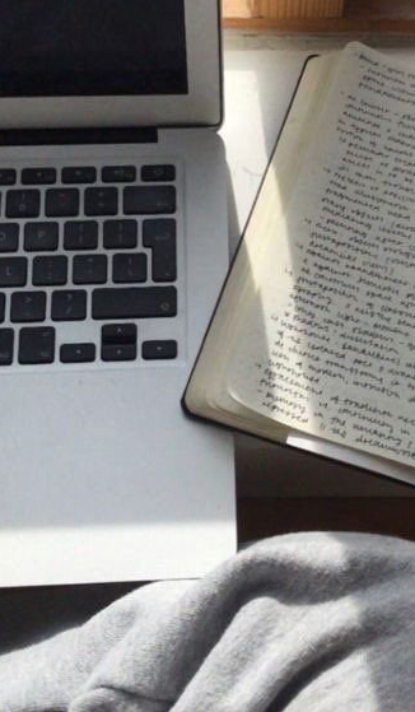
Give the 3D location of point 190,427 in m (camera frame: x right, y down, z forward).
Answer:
(-0.01, 0.03, 0.61)

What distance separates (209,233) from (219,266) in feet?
0.06

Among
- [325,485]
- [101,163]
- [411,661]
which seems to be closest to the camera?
[411,661]

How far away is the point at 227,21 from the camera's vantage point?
0.76m

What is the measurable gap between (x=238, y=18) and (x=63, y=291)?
23 centimetres

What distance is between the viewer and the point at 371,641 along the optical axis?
545mm

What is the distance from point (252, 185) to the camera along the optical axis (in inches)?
27.1

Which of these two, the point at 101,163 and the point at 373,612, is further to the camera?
the point at 101,163

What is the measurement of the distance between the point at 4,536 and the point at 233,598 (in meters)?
0.11

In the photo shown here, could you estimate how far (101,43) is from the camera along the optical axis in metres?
0.61

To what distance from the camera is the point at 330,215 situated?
2.19 ft

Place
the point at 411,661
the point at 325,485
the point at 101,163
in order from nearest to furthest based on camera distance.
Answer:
1. the point at 411,661
2. the point at 101,163
3. the point at 325,485

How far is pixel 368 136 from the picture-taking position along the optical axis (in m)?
0.69

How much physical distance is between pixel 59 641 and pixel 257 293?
0.62 feet

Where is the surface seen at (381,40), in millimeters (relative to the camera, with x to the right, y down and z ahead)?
(105, -191, 759)

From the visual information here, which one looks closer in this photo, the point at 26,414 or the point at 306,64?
the point at 26,414

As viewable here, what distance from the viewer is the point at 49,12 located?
60cm

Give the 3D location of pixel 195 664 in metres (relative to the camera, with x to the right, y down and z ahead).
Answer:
(0.00, 0.13, 0.57)

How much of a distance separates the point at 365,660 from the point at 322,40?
384mm

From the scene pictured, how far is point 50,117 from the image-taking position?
65 cm

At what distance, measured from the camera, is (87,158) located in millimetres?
654

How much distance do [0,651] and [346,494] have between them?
10.5 inches

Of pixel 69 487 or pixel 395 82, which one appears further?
pixel 395 82
